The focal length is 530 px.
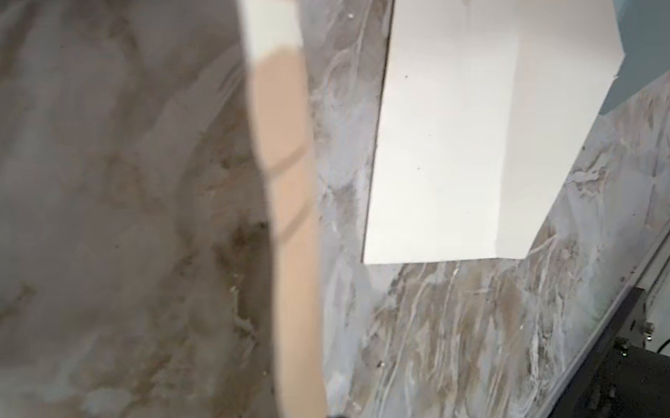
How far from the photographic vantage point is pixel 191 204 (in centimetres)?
14.8

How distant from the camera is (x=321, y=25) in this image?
0.572 feet

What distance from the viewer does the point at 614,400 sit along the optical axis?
16.56 inches

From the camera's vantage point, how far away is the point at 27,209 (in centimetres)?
11.8

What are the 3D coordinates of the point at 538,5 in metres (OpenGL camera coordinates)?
(0.111, 0.104, -0.279)

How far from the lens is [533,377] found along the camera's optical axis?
0.350 meters

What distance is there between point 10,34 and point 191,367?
0.312ft

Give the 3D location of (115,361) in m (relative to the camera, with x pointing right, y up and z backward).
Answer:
(-0.056, -0.036, -0.140)

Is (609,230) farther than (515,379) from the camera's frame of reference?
Yes

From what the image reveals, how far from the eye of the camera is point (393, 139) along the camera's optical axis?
0.210 meters

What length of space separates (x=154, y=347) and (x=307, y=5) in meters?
0.107

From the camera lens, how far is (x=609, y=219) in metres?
0.433

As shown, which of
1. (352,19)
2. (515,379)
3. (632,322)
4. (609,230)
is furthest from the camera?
(632,322)

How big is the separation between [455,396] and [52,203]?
0.218 meters

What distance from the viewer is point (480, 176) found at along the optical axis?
0.869ft

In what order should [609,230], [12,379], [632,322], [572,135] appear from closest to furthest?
1. [12,379]
2. [572,135]
3. [609,230]
4. [632,322]

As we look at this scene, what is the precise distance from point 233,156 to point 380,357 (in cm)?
11.0

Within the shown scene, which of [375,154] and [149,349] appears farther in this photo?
[375,154]

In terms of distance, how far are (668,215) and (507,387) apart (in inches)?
14.64

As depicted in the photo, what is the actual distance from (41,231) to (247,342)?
7.2 centimetres

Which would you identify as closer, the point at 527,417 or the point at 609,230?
the point at 527,417

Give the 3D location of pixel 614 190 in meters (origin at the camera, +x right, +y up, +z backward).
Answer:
(0.227, 0.015, -0.433)

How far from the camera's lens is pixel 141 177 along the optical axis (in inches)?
5.37
